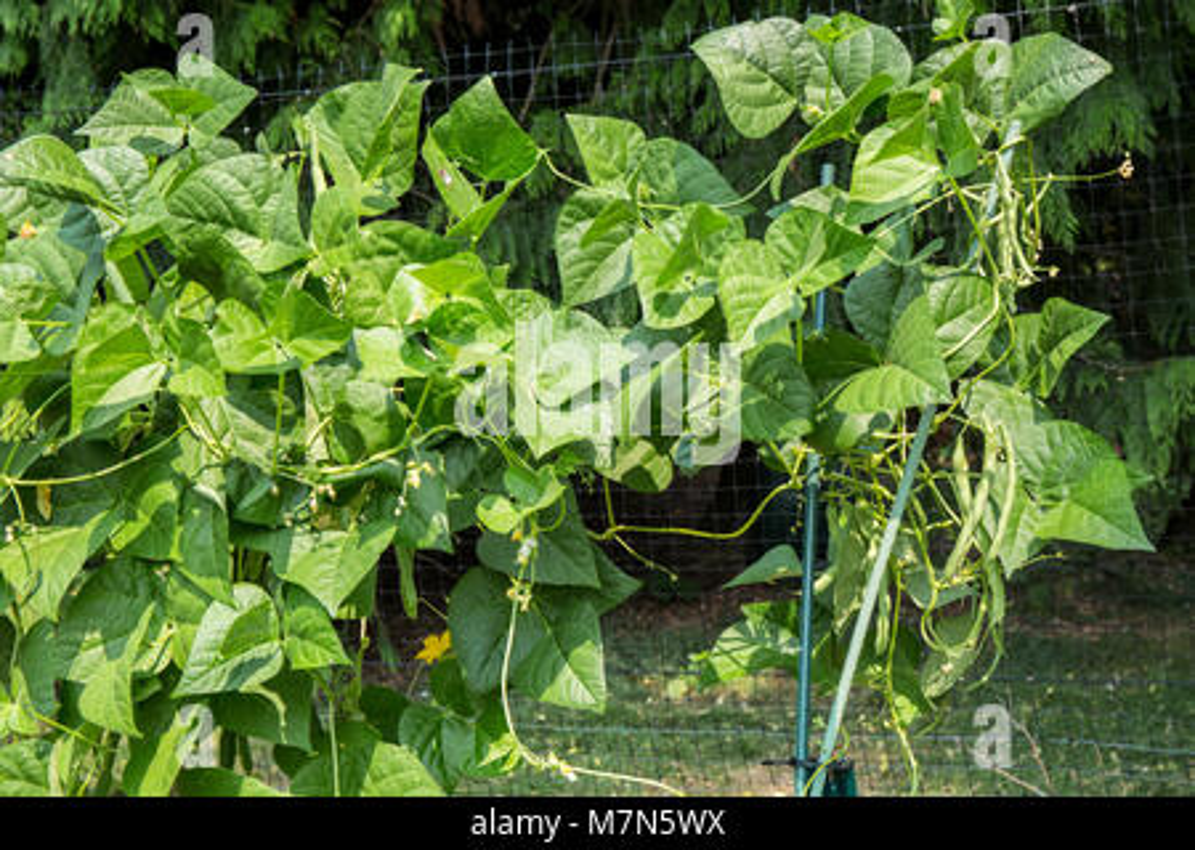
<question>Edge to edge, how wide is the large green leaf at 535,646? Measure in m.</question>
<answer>0.1 meters.</answer>
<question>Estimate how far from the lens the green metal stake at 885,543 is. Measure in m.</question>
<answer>1.4 meters.</answer>
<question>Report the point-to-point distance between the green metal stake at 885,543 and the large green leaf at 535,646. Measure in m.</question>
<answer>0.3 meters.</answer>
